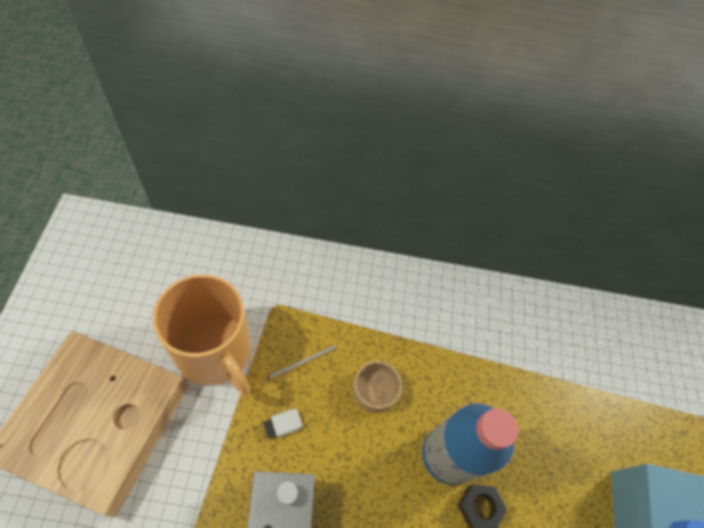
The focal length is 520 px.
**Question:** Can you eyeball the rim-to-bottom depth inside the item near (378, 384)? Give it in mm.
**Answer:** 22 mm.

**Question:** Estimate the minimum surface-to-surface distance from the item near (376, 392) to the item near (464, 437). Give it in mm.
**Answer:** 48 mm.

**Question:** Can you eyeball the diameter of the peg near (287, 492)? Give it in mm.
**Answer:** 18 mm.

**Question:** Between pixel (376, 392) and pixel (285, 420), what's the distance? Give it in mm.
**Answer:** 103 mm.

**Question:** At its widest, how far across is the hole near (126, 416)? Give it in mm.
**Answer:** 25 mm.

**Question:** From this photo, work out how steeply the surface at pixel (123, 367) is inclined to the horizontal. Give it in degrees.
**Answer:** 0 deg.

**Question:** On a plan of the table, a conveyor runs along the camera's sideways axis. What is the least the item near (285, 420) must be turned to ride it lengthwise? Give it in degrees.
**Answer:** 21 deg.

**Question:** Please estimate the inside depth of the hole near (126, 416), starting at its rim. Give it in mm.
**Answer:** 10 mm.

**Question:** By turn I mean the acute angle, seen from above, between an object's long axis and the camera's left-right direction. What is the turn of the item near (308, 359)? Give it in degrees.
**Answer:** 28 deg.

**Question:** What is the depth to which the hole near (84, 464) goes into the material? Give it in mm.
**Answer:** 4 mm.

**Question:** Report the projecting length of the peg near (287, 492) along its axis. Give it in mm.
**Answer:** 16 mm.

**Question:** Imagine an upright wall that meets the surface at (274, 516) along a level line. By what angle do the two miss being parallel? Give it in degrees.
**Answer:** 90 deg.

